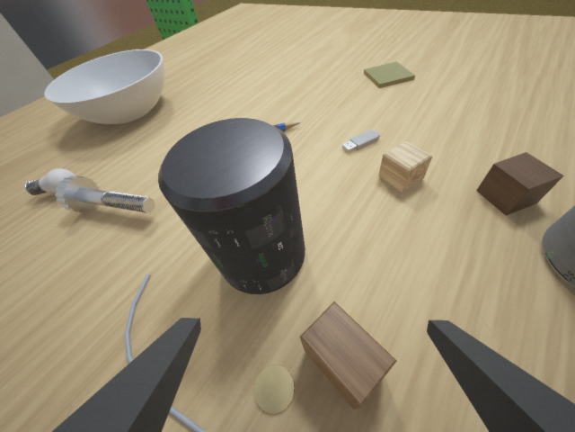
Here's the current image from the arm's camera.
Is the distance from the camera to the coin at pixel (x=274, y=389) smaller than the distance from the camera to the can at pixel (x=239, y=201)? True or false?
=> False
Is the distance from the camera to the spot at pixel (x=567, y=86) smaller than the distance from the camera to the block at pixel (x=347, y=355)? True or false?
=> False
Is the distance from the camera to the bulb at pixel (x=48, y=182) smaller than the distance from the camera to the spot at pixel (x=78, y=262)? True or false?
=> False
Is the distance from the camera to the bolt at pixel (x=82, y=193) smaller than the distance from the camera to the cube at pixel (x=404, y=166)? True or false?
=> False
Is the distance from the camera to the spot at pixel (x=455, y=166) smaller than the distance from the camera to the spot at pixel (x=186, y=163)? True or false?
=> False
